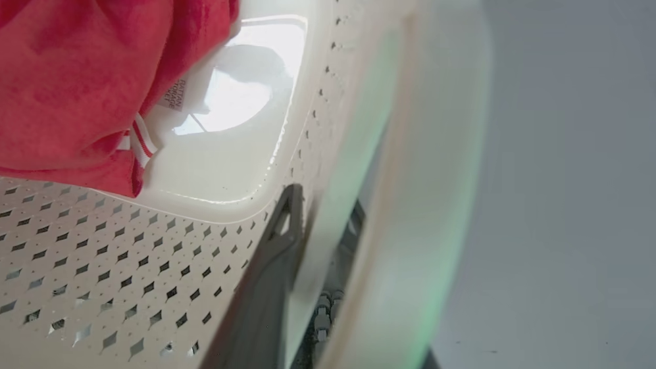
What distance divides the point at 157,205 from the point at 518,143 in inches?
16.97

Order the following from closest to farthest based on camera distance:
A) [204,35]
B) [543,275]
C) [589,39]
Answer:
[204,35] → [589,39] → [543,275]

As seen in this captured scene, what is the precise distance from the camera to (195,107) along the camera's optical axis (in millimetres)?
229

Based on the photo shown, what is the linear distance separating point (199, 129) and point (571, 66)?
435 millimetres

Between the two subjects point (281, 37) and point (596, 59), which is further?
point (596, 59)

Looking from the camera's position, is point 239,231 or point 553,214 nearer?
point 239,231

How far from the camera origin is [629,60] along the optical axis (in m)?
0.394

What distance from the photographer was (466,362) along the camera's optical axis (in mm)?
581

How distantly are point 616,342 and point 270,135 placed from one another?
0.642 meters

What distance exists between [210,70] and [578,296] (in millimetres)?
627

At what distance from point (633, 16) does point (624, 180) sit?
21.3 cm

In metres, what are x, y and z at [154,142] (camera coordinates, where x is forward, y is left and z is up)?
(0.235, 0.130, 0.031)

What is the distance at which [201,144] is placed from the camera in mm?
239

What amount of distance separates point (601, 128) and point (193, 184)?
49.9 cm

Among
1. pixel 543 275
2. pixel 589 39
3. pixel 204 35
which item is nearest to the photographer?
pixel 204 35

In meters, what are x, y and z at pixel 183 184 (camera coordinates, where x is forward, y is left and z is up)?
(0.247, 0.112, 0.000)

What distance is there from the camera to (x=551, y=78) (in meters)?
0.402

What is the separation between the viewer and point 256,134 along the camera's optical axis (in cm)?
23.5

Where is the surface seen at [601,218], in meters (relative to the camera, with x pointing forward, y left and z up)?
(0.476, -0.392, -0.048)

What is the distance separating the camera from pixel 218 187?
0.248m

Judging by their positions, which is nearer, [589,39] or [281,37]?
[281,37]

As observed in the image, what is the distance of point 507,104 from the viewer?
41.4 cm

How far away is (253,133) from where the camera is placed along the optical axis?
23.5 cm
